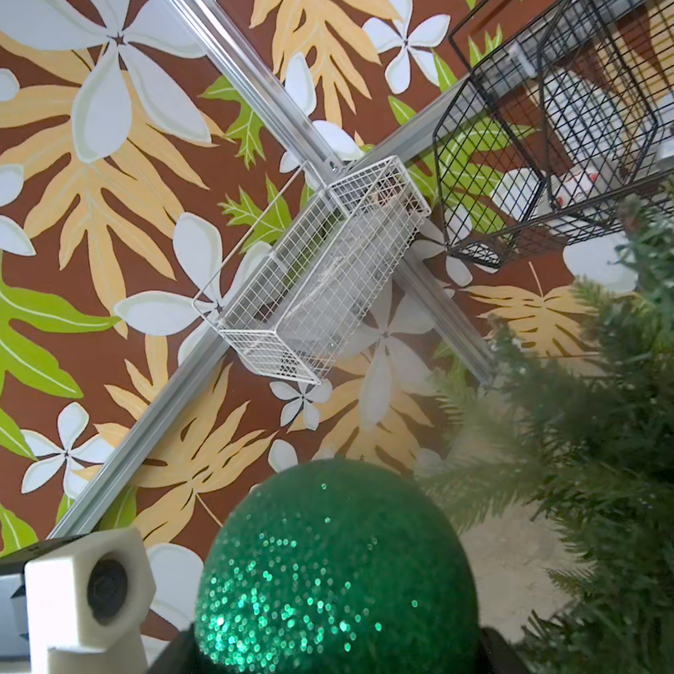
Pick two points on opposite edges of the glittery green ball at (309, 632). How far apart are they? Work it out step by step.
True span ≈ 5.2 cm
Endpoints: (205, 660), (475, 589)
Span in the image = √((475 − 205)² + (660 − 589)²) = 279 px
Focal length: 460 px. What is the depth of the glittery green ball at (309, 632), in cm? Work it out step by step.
Distance from the camera = focal length × true span ÷ span in the image = 460 × 5.2 ÷ 279 = 8.6 cm
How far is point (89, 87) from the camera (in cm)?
53.4
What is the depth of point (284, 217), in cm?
65.8
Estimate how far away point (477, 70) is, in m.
0.42
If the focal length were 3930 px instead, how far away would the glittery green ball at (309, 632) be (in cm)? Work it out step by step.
Distance from the camera = focal length × true span ÷ span in the image = 3930 × 5.2 ÷ 279 = 73.2 cm
